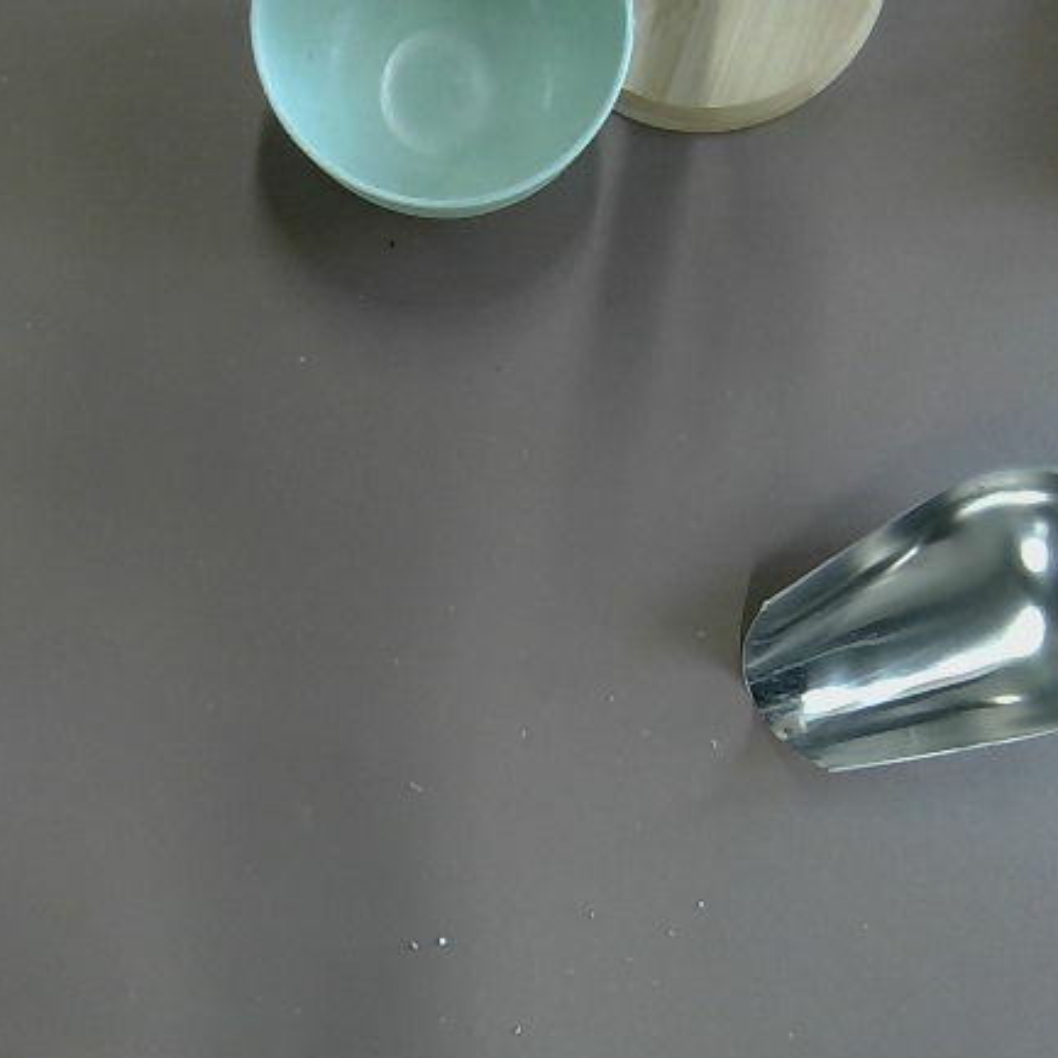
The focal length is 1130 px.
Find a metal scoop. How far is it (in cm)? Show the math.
Location: (993, 616)
Edges: (991, 476), (1041, 732)
Span in pixels = √((1041 − 991)² + (732 − 476)²) = 261 px
Real span ≈ 9.6 cm
Depth = focal length × real span ÷ span in pixels = 1130 × 9.6 ÷ 261 = 41.6 cm
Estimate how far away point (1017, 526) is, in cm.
40.6
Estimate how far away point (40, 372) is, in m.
0.45
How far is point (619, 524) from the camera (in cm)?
44.7
